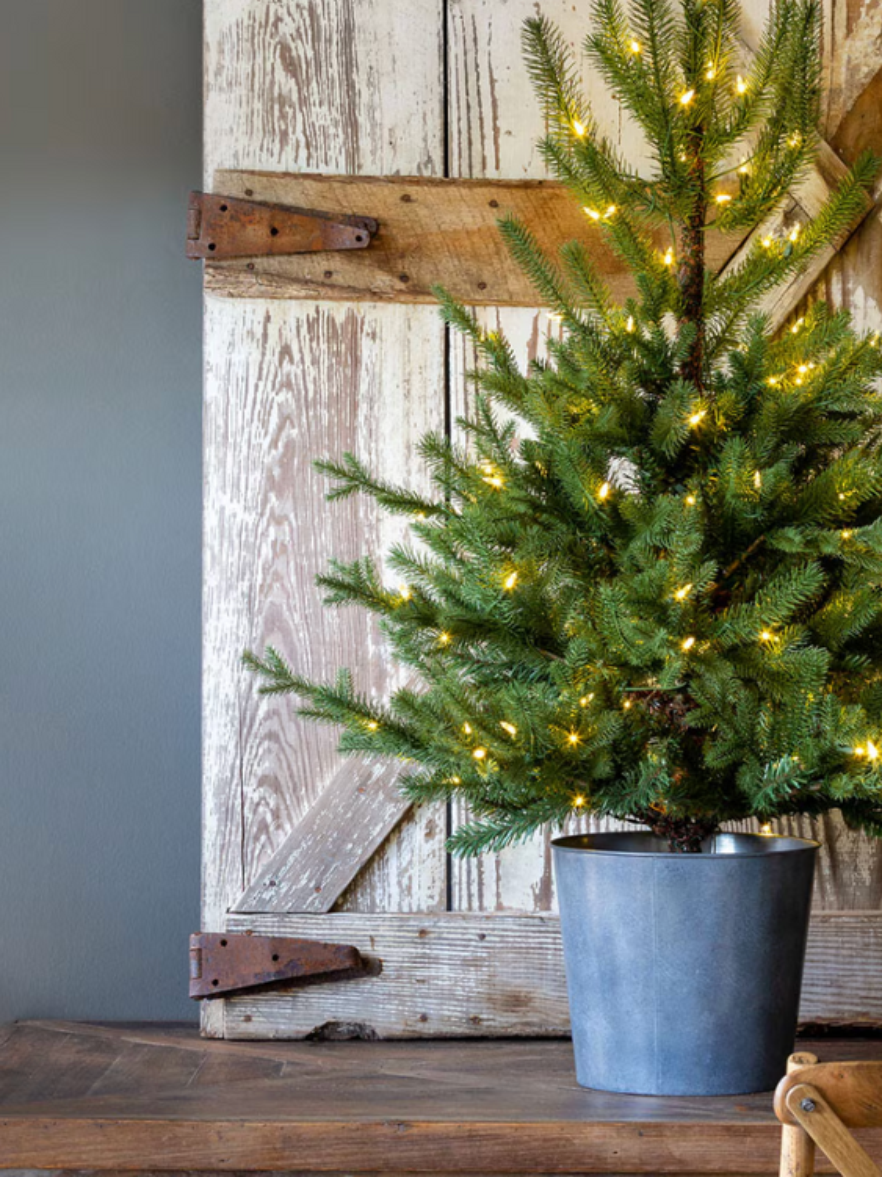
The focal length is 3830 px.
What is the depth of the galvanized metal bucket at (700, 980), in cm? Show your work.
Edges: (647, 830), (647, 1095)
True size: about 26.8 cm
Size in the image = 1095 - 830 = 265 px
Distance = focal length * true size / size in the image = 3830 * 26.8 / 265 = 387.3 cm
